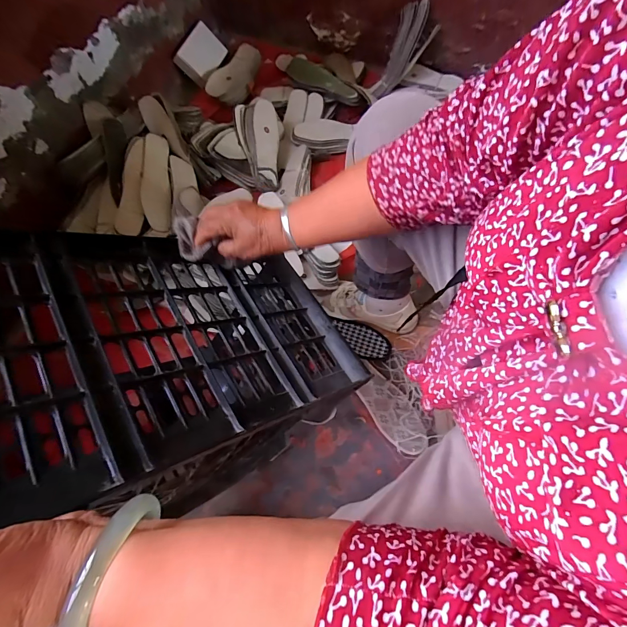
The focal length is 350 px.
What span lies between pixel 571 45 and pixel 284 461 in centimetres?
71.5

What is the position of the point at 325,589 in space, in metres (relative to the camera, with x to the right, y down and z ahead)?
(0.006, 0.142, 0.179)

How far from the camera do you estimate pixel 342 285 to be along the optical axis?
2.593 feet

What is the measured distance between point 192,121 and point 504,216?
90.7cm

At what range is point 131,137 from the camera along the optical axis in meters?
0.84

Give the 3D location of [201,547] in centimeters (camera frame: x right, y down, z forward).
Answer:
(-6.1, 12.8, 19.1)

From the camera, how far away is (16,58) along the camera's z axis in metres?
0.68

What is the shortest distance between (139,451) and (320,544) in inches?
6.41

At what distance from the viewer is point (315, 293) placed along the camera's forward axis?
2.528ft

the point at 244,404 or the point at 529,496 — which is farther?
the point at 244,404

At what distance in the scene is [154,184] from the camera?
826 mm

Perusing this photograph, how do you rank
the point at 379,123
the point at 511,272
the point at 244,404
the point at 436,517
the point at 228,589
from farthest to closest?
the point at 379,123, the point at 244,404, the point at 436,517, the point at 511,272, the point at 228,589

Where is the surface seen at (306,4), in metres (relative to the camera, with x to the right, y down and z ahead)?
(-0.022, -0.937, 1.059)

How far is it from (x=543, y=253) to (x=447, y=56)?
1087mm

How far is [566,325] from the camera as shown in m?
0.16

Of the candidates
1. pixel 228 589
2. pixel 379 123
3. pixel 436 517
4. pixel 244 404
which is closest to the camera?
pixel 228 589

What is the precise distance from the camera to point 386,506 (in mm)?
305

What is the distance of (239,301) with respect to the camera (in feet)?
1.53

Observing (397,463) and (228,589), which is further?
(397,463)

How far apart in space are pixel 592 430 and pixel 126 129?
3.321 feet

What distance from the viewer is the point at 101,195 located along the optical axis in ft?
2.72

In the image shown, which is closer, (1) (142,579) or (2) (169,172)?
(1) (142,579)
